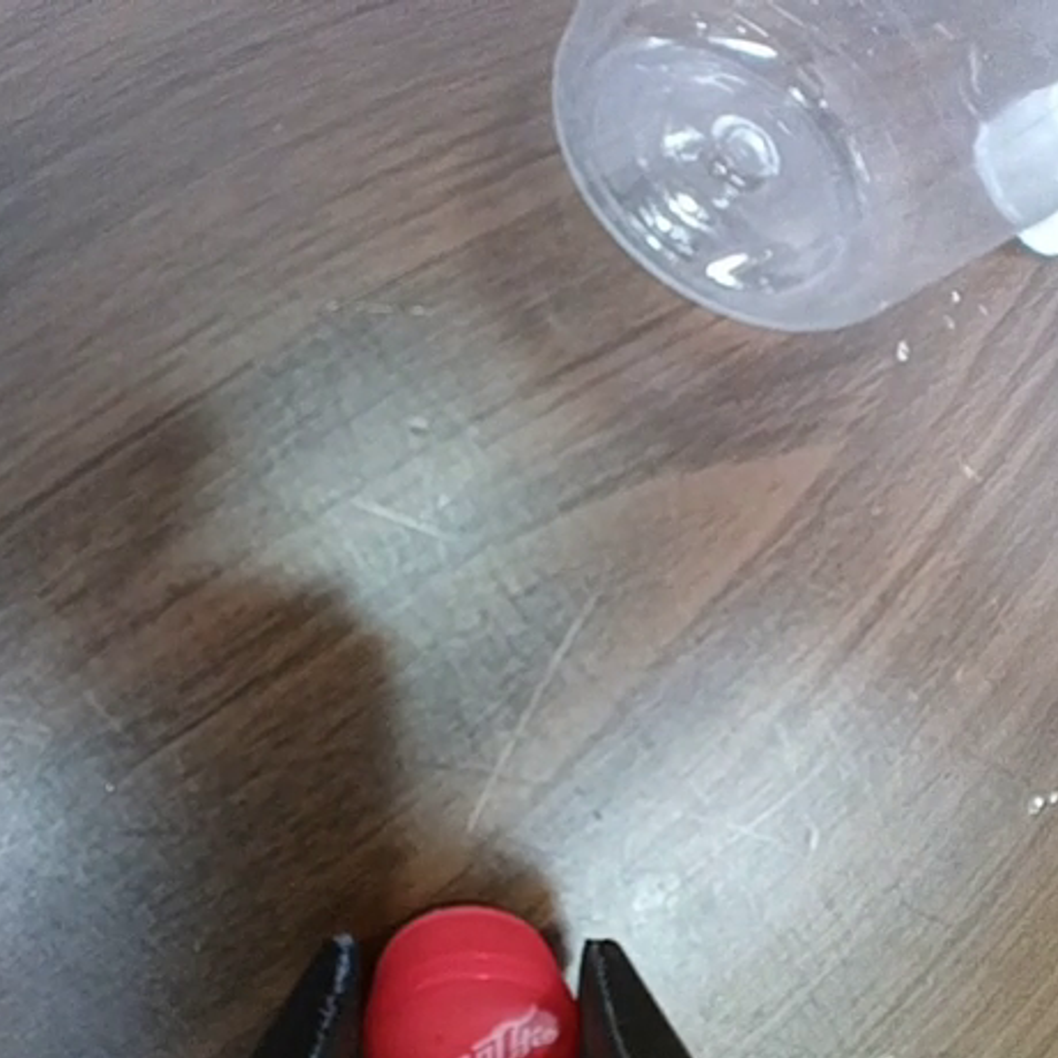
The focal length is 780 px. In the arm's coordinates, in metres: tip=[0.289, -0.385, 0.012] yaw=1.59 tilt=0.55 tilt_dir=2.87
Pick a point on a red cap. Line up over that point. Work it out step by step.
Red cap: pixel (470, 1013)
Where the gripper would land: (470, 976)
Error right in the image ≈ -0.003 m
Error up in the image ≈ 0.000 m
Image right, in the arm's axes = (cos(yaw), sin(yaw)) = (cos(1.59), sin(1.59)) = (-0.019, 1.000)
Image up, in the arm's axes = (-sin(yaw), cos(yaw)) = (-1.000, -0.019)
Move = error right × image right + error up × image up = -0.003 × (-0.019, 1.000) + 0.000 × (-1.000, -0.019) = (0.000, -0.003) m
Target = tip + move = (0.289, -0.385) + (0.000, -0.003) = (0.289, -0.388) m
Distance to move = √(0.000² + (-0.003)²) = 0.003 m
Already lined up (within 0.02 m)? 0.003 < 0.02, so yes
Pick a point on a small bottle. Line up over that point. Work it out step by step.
Small bottle: pixel (801, 159)
Where the gripper would land: (470, 976)
Error right in the image ≈ 0.059 m
Error up in the image ≈ 0.129 m
Image right, in the arm's axes = (cos(yaw), sin(yaw)) = (cos(1.59), sin(1.59)) = (-0.019, 1.000)
Image up, in the arm's axes = (-sin(yaw), cos(yaw)) = (-1.000, -0.019)
Move = error right × image right + error up × image up = 0.059 × (-0.019, 1.000) + 0.129 × (-1.000, -0.019) = (-0.130, 0.057) m
Target = tip + move = (0.289, -0.385) + (-0.130, 0.057) = (0.159, -0.328) m
Distance to move = √((-0.130)² + 0.057²) = 0.142 m
Already lined up (within 0.02 m)? 0.142 ≥ 0.02, so no
